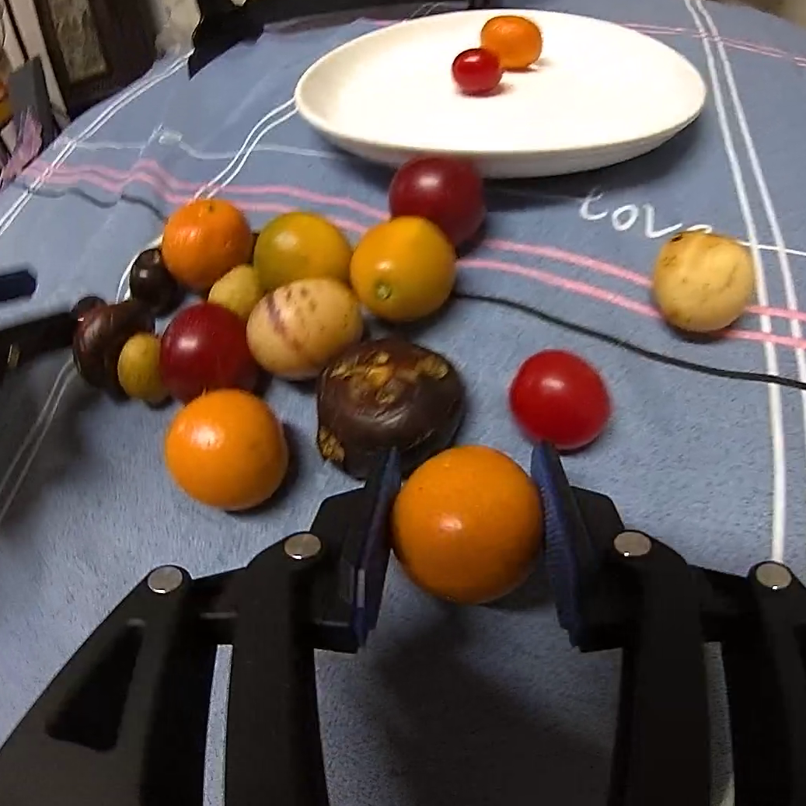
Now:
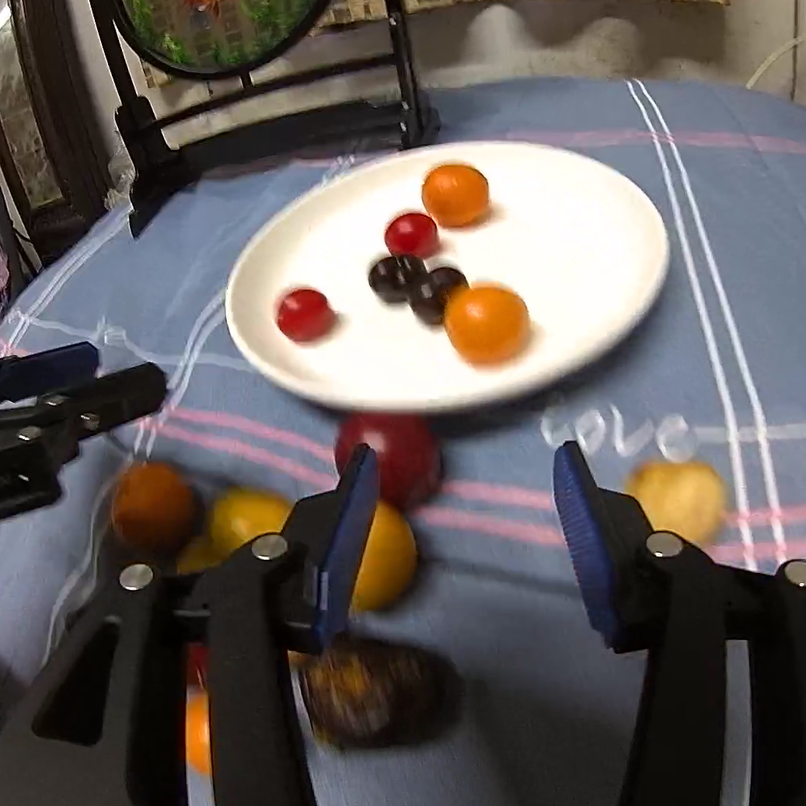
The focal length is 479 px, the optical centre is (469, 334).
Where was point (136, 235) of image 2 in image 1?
[192, 75]
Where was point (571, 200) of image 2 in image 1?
[622, 62]
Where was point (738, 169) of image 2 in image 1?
[778, 72]
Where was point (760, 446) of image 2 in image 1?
[779, 257]
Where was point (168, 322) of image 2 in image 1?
[225, 128]
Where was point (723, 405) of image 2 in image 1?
[745, 223]
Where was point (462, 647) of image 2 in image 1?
[488, 371]
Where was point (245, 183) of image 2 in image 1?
[308, 33]
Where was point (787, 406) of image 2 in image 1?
[805, 236]
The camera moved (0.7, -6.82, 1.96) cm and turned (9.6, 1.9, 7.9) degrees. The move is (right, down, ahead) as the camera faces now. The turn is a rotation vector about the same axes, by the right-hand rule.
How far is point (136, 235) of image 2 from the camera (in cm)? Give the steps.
Match in image 1: (192, 75)
Lens distortion: too large to triangulate
Depth ≈ 43.1 cm
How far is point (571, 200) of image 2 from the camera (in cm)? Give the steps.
Match in image 1: (622, 62)
Lens distortion: too large to triangulate
Depth ≈ 30.4 cm
